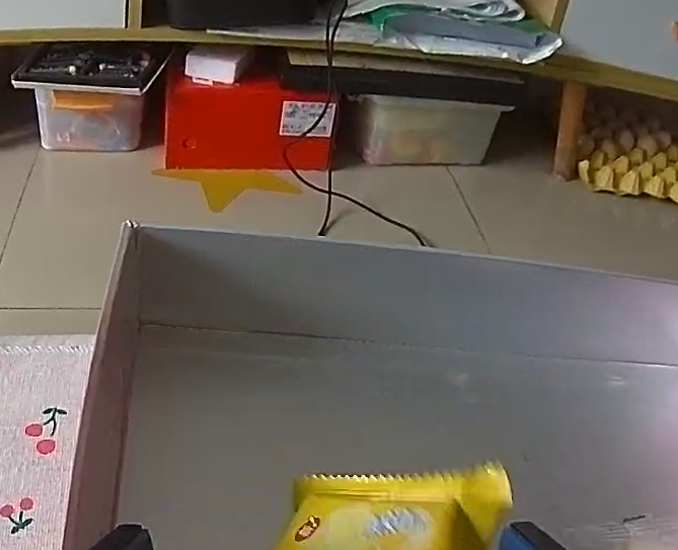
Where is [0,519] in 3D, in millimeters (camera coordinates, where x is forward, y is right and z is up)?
(196, -99, -69)

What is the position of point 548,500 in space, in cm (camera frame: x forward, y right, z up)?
(24.0, 7.1, -7.5)

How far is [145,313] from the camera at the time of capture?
0.847 ft

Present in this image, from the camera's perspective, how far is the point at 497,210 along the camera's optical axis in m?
1.020

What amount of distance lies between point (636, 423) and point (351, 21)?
2.367 ft

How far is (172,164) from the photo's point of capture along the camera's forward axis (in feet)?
3.179

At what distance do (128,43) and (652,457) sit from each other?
2.776ft

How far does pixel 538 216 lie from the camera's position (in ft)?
3.384

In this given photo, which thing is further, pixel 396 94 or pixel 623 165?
pixel 623 165

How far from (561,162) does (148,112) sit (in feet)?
2.002

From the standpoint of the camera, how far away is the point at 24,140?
0.986 m

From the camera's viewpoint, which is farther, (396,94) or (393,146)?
(393,146)

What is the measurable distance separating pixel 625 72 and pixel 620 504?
0.883 meters

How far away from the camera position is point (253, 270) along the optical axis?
257mm

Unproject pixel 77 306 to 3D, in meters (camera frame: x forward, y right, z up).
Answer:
(0.754, -0.272, -0.029)

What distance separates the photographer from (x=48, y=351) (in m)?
0.252

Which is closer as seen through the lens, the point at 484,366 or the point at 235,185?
the point at 484,366

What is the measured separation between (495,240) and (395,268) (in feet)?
2.374

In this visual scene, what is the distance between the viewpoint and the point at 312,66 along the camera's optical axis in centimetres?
92.5

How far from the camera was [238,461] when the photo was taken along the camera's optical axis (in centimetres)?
22.9

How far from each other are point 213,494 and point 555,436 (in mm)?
127

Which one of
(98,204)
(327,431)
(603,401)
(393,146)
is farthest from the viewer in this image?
(393,146)

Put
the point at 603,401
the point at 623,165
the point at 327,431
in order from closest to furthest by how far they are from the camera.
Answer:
the point at 327,431 → the point at 603,401 → the point at 623,165
